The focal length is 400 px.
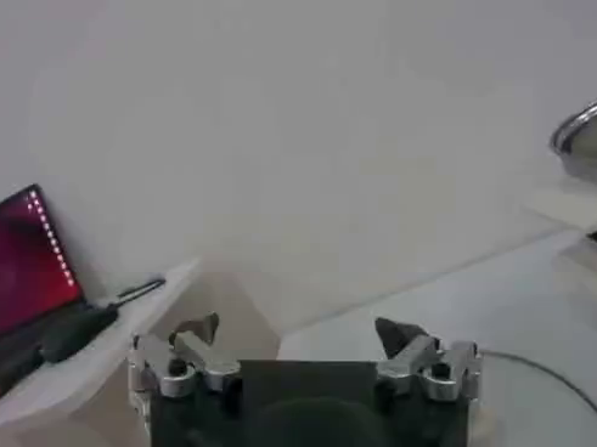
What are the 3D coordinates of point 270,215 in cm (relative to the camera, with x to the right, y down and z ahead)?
(-5.0, -1.4, 70.9)

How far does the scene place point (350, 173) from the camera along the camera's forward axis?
2.198 ft

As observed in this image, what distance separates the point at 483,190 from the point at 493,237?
0.270ft

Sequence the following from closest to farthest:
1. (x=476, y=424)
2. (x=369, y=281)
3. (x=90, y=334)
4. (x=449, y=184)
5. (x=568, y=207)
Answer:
(x=568, y=207) → (x=476, y=424) → (x=90, y=334) → (x=449, y=184) → (x=369, y=281)

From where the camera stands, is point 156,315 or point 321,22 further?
point 321,22

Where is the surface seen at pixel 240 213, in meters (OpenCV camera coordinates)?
(-0.105, -0.018, 0.715)

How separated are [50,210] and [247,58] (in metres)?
0.482

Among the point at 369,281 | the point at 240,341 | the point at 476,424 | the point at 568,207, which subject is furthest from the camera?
the point at 240,341

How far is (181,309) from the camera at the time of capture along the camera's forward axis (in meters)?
0.788

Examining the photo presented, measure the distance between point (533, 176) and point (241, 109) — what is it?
472 mm

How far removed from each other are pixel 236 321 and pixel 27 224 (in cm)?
44.5

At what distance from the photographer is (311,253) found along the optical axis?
72.0 centimetres

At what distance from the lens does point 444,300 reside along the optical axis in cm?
62.9

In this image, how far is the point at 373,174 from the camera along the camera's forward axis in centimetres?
66.6

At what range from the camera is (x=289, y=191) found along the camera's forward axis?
2.269ft

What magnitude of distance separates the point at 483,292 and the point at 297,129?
379mm

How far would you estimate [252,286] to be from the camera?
29.76 inches

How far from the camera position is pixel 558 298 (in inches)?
20.39

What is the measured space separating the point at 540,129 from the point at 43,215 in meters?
0.866

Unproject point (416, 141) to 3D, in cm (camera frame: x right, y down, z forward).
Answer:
(18.5, -12.9, 64.2)

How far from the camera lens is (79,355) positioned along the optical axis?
19.01 inches

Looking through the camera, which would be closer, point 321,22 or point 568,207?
point 568,207

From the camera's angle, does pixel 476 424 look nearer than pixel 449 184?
Yes
